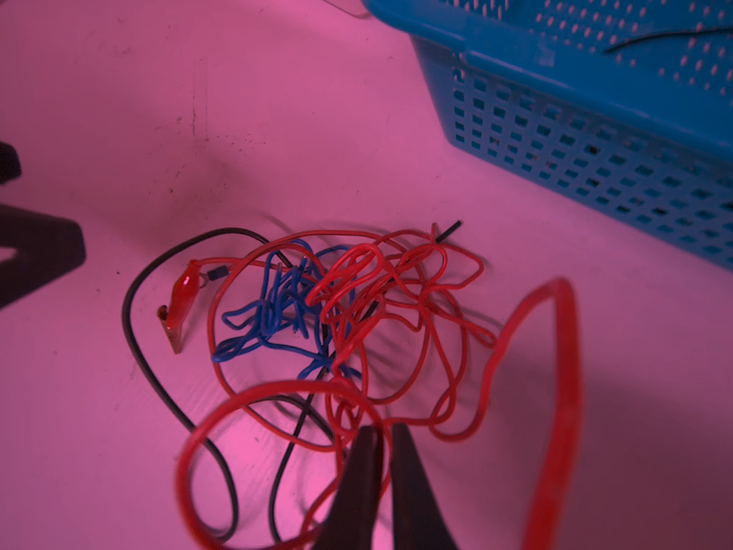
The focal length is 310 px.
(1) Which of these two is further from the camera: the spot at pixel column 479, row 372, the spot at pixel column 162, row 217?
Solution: The spot at pixel column 162, row 217 is the more distant one.
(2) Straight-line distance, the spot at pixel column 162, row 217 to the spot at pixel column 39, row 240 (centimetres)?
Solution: Around 13.7 cm.
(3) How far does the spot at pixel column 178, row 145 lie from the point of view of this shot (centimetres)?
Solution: It's about 25.3 cm away.
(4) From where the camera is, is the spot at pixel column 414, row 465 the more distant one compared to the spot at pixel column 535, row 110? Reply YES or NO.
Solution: NO.
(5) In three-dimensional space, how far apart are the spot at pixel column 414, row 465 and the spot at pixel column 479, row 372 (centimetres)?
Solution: About 10.5 cm apart.
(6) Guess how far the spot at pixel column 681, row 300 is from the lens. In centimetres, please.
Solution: Roughly 16.2 cm from the viewpoint.
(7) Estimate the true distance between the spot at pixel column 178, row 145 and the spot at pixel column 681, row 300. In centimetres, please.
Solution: 35.5 cm or so.
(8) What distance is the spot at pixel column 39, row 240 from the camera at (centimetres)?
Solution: I'd estimate 10.7 cm.
